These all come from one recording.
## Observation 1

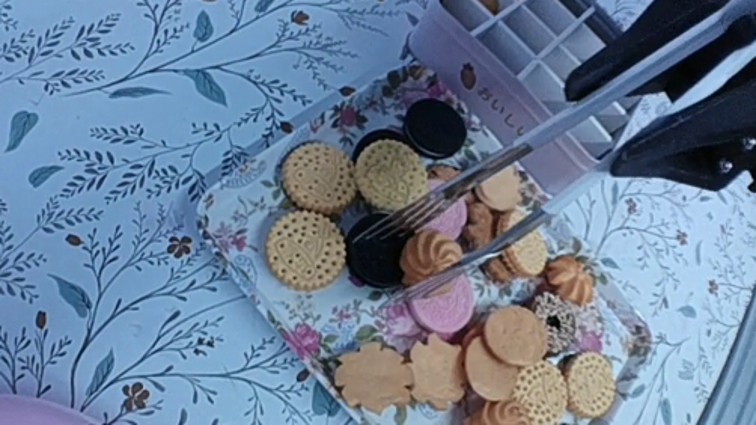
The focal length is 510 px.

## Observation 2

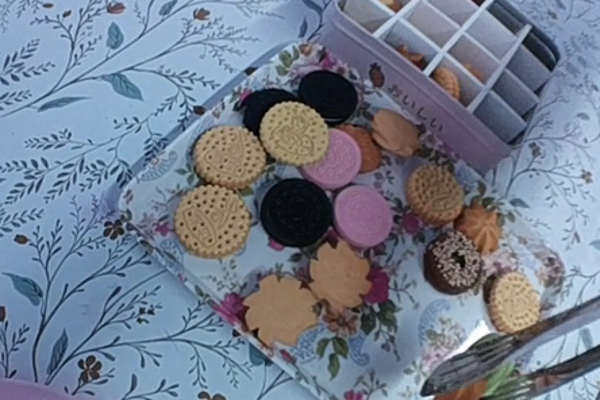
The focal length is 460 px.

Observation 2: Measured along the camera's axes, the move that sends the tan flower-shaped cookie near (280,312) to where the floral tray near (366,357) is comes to 57 millimeters right, 32 millimeters down and 15 millimeters forward.
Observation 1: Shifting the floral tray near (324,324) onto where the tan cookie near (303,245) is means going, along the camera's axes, 12 millimeters left, 46 millimeters up and 4 millimeters forward.
